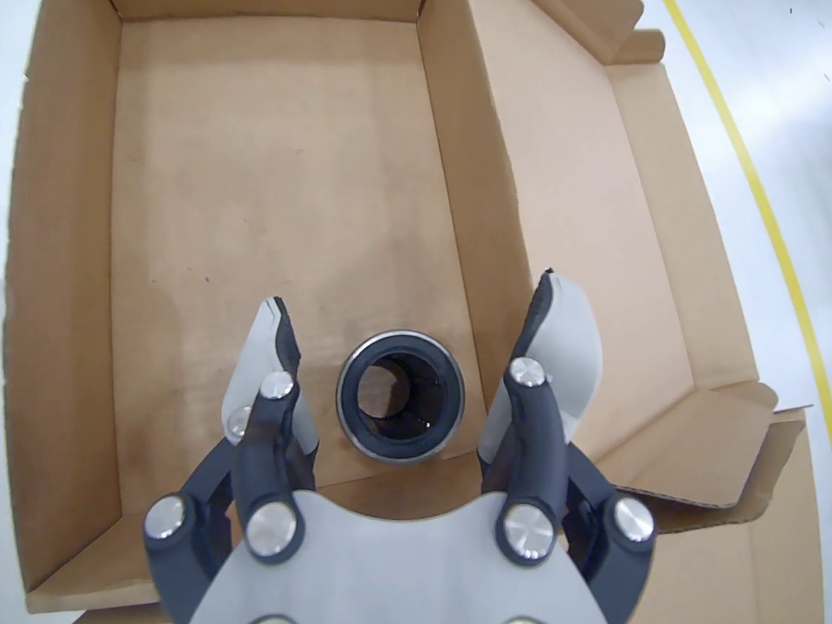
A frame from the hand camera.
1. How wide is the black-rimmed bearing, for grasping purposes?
The black-rimmed bearing: about 5.1 cm.
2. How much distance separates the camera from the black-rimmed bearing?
It's about 14.2 cm away.
